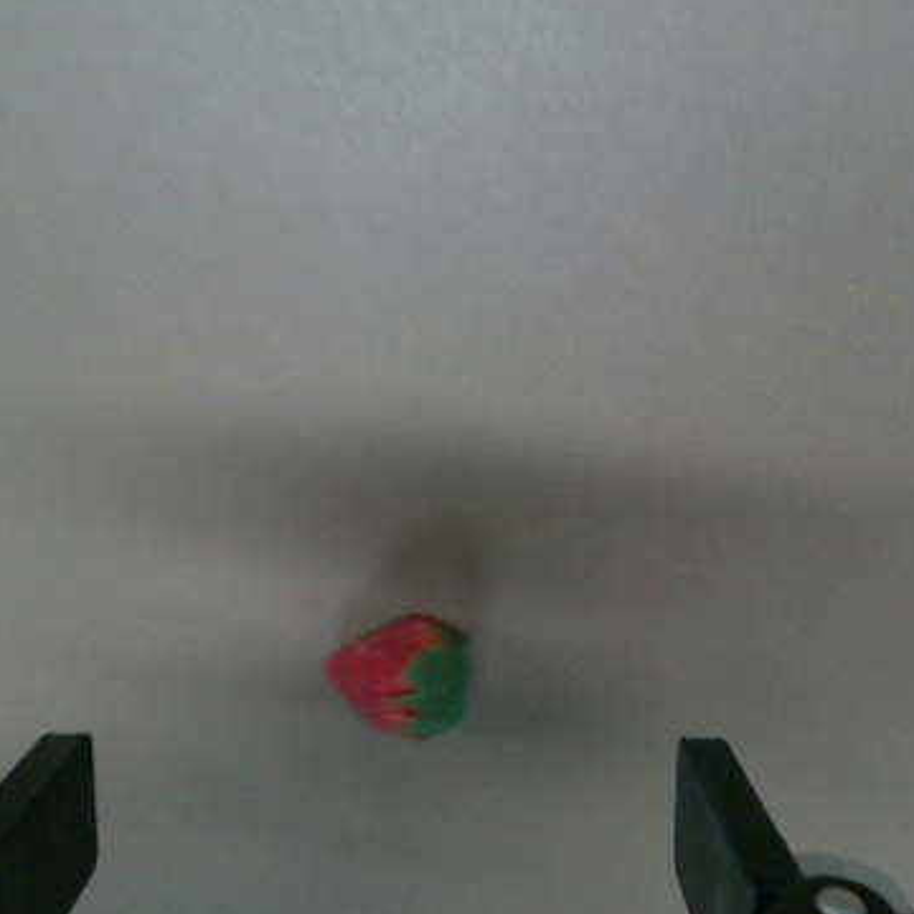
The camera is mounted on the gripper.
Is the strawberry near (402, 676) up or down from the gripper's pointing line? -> down
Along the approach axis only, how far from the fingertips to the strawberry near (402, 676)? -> 9.0 cm
